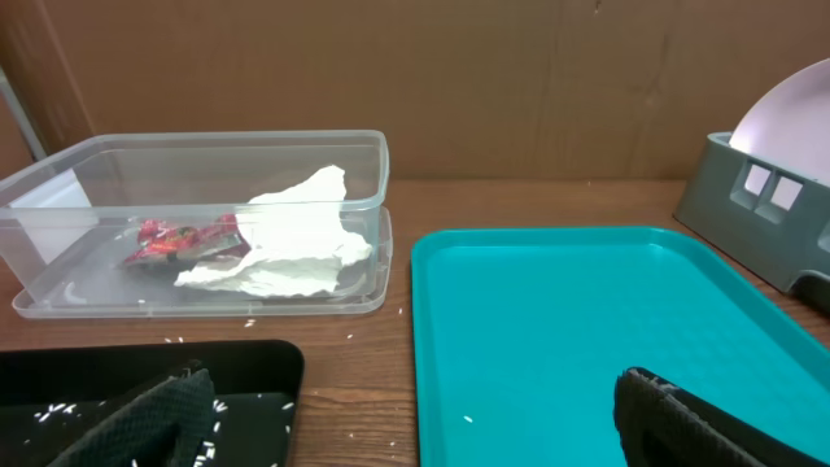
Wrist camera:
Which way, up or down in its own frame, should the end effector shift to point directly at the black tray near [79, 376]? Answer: Down.
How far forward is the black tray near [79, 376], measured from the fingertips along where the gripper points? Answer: Around 13.3 cm.
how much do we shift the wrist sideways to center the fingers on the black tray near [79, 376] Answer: 22.1 cm to the left.
